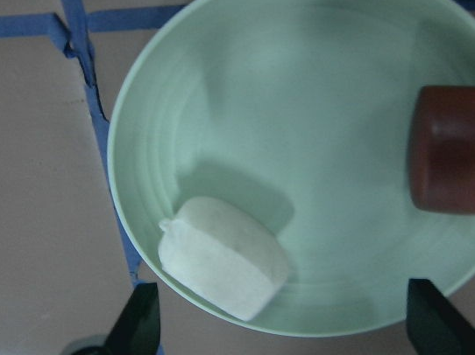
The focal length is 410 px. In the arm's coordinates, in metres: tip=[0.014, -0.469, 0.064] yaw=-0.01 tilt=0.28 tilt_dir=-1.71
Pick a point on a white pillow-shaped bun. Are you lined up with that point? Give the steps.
White pillow-shaped bun: at (223, 256)
Spot straight below the gripper: (275, 202)
Offset right in the image ≈ -0.026 m
Offset up in the image ≈ -0.006 m
Image right, in the arm's axes = (cos(yaw), sin(yaw)) = (cos(-0.01), sin(-0.01)) = (1.000, -0.010)
Image up, in the arm's axes = (-sin(yaw), cos(yaw)) = (0.010, 1.000)
Move = offset right * image right + offset up * image up = -0.026 * (1.000, -0.010) + (-0.006) * (0.010, 1.000) = (-0.026, -0.006) m
Target = tip + move = (0.014, -0.469) + (-0.026, -0.006) = (-0.012, -0.475) m
Length of the move = sqrt((-0.026)^2 + (-0.006)^2) = 0.027 m
Lined up (within 0.02 m)? 0.027 >= 0.02, so no
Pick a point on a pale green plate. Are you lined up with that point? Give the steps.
Pale green plate: at (315, 40)
Spot straight below the gripper: (275, 202)
Offset right in the image ≈ 0.018 m
Offset up in the image ≈ 0.088 m
Image right, in the arm's axes = (cos(yaw), sin(yaw)) = (cos(-0.01), sin(-0.01)) = (1.000, -0.010)
Image up, in the arm's axes = (-sin(yaw), cos(yaw)) = (0.010, 1.000)
Move = offset right * image right + offset up * image up = 0.018 * (1.000, -0.010) + 0.088 * (0.010, 1.000) = (0.019, 0.088) m
Target = tip + move = (0.014, -0.469) + (0.019, 0.088) = (0.033, -0.381) m
Length of the move = sqrt(0.019^2 + 0.088^2) = 0.090 m
Lined up (within 0.02 m)? 0.090 >= 0.02, so no
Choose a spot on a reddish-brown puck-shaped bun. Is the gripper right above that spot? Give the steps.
Reddish-brown puck-shaped bun: at (457, 150)
Spot straight below the gripper: (275, 202)
Offset right in the image ≈ 0.074 m
Offset up in the image ≈ 0.047 m
Image right, in the arm's axes = (cos(yaw), sin(yaw)) = (cos(-0.01), sin(-0.01)) = (1.000, -0.010)
Image up, in the arm's axes = (-sin(yaw), cos(yaw)) = (0.010, 1.000)
Move = offset right * image right + offset up * image up = 0.074 * (1.000, -0.010) + 0.047 * (0.010, 1.000) = (0.074, 0.046) m
Target = tip + move = (0.014, -0.469) + (0.074, 0.046) = (0.088, -0.423) m
Length of the move = sqrt(0.074^2 + 0.046^2) = 0.087 m
Lined up (within 0.02 m)? 0.087 >= 0.02, so no
